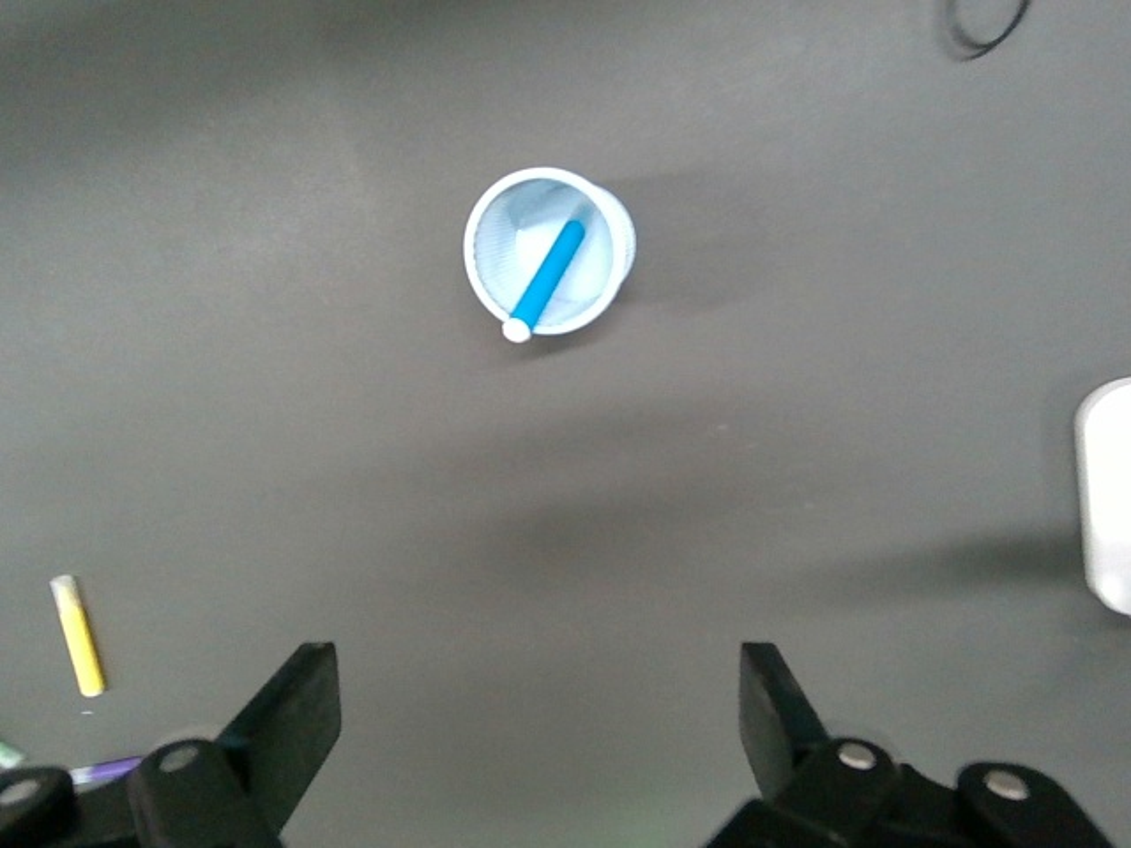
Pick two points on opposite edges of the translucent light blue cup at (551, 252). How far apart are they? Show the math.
Actual span ~ 9.1 cm
Edges: (501, 181), (597, 317)
Span in the image = sqrt((597 - 501)**2 + (317 - 181)**2) = 166 px
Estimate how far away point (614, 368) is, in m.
0.495
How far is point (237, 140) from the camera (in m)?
0.493
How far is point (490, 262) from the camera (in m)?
0.413
